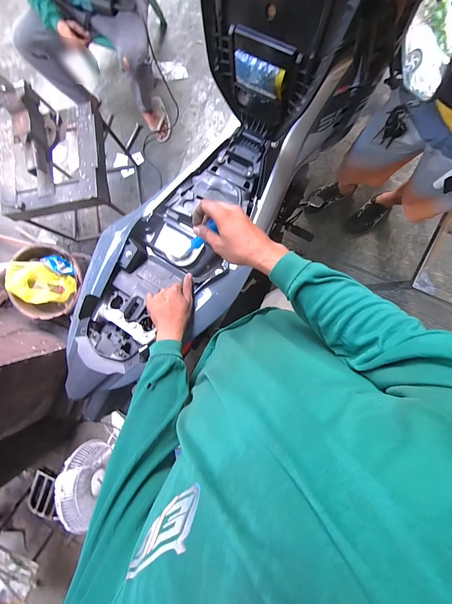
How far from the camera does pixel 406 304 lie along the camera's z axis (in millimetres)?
1385

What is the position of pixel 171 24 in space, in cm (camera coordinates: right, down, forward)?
(-30.7, -153.7, 148.2)

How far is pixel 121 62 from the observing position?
42.26 inches

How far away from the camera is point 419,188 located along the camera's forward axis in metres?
0.884

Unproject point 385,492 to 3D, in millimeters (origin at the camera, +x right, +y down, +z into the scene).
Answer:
(89, 106, 164)

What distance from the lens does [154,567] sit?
211 millimetres

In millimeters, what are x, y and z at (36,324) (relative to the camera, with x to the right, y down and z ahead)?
(-1012, 115, 1433)

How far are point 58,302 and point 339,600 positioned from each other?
1524mm

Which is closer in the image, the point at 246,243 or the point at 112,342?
the point at 246,243

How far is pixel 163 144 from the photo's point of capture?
5.000ft

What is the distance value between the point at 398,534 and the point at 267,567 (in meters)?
0.074

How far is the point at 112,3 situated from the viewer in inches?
42.23

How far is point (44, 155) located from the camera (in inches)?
41.10

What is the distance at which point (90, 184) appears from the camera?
3.446 feet

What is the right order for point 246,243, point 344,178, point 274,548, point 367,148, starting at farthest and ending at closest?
1. point 344,178
2. point 367,148
3. point 246,243
4. point 274,548

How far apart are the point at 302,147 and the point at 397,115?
24.4 centimetres

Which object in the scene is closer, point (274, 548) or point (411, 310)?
point (274, 548)

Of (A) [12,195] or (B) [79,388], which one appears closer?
(B) [79,388]

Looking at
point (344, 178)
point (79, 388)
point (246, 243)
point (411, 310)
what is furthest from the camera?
point (411, 310)

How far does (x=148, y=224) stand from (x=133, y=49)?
816 mm

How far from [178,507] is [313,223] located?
1.418 meters

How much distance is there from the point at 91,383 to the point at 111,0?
4.876 feet

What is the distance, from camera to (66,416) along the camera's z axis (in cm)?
147.9
